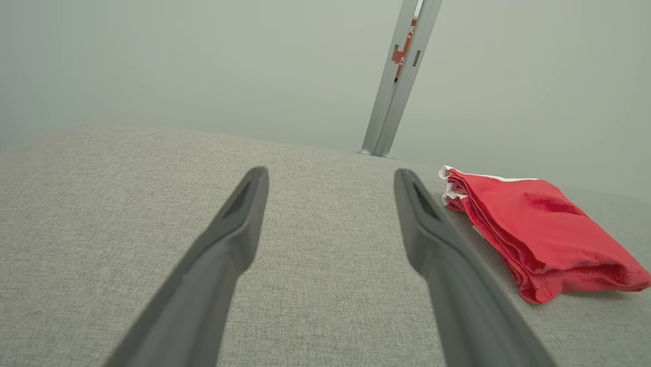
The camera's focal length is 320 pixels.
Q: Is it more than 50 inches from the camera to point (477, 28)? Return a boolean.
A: false
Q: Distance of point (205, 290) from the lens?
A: The depth is 2.7 inches.
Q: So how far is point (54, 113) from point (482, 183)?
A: Estimated: 35.9 inches.
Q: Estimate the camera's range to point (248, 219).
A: 3.3 inches, roughly.
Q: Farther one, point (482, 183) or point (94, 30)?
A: Point (94, 30).
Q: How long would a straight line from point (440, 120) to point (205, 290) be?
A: Estimated: 31.3 inches.
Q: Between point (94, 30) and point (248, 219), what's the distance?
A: They're about 31.0 inches apart.
